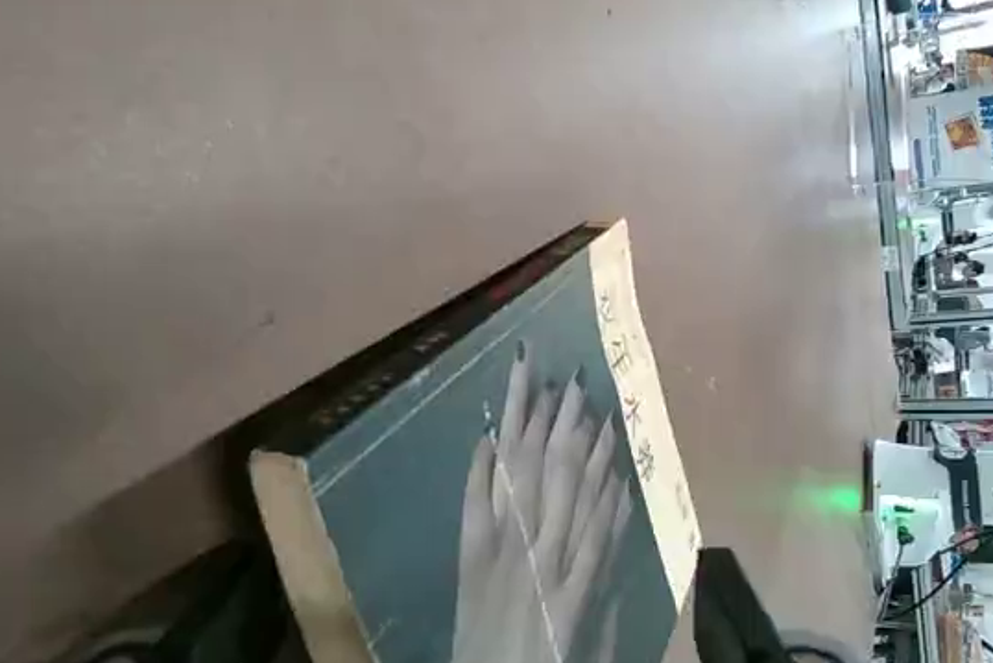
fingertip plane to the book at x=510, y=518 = 34 millimetres
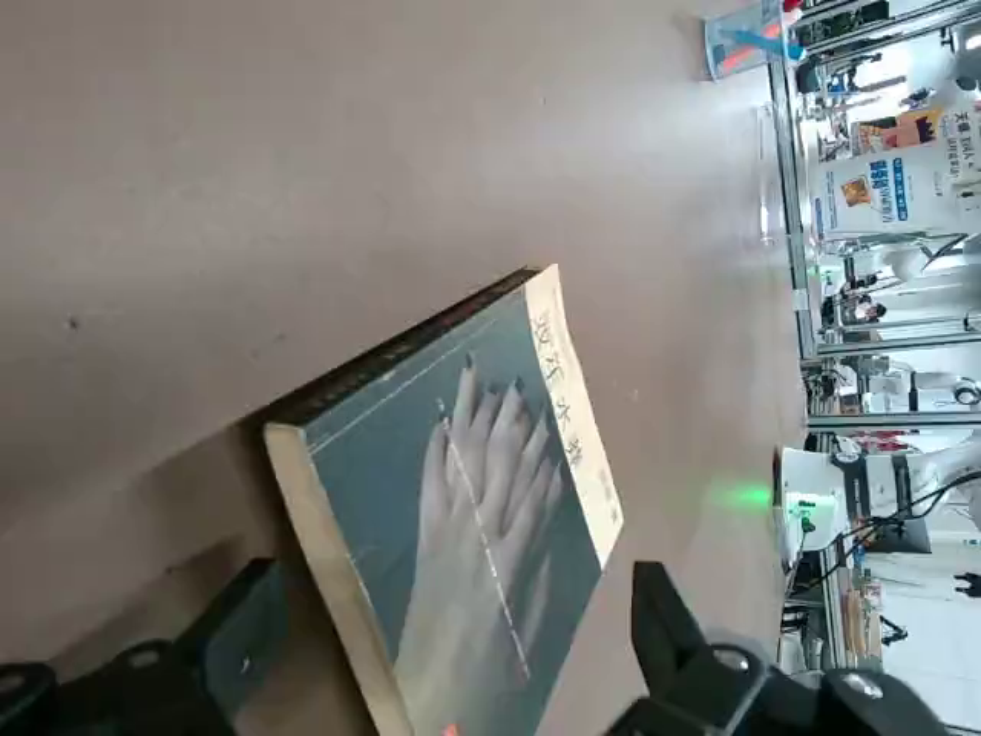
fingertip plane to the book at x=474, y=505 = 62 millimetres
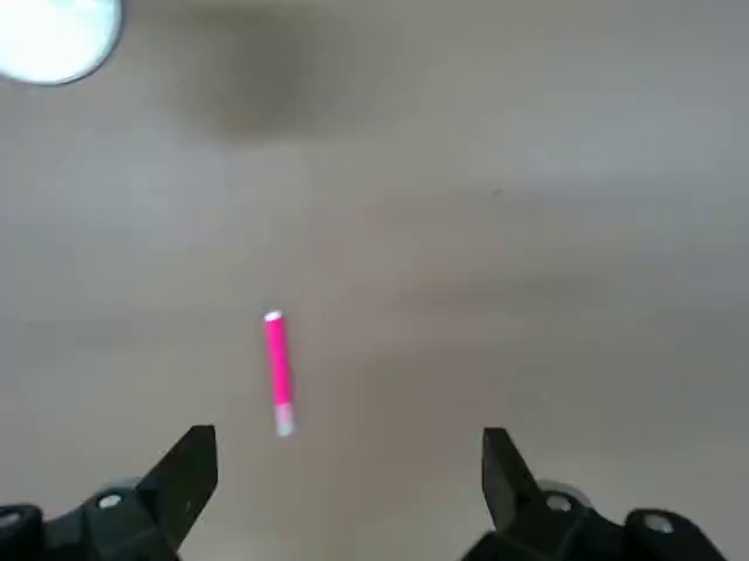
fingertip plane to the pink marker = 300 millimetres
